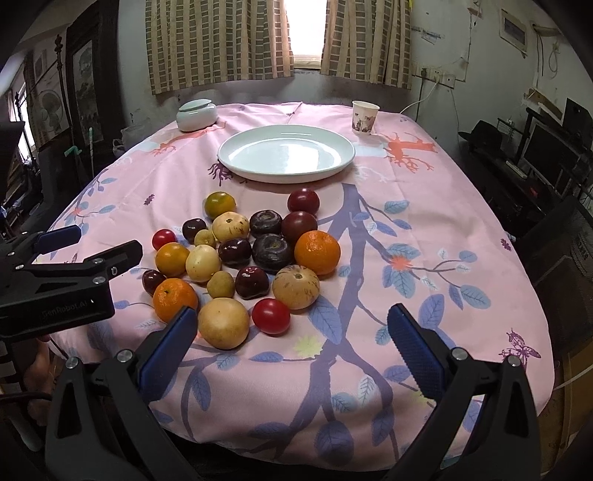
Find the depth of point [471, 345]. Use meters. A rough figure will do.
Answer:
0.16
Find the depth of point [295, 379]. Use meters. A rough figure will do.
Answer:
0.14
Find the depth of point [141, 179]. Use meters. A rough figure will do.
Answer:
0.40
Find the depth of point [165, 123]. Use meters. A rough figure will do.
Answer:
1.25
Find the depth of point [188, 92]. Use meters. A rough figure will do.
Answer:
1.11
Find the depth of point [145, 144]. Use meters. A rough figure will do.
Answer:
0.54
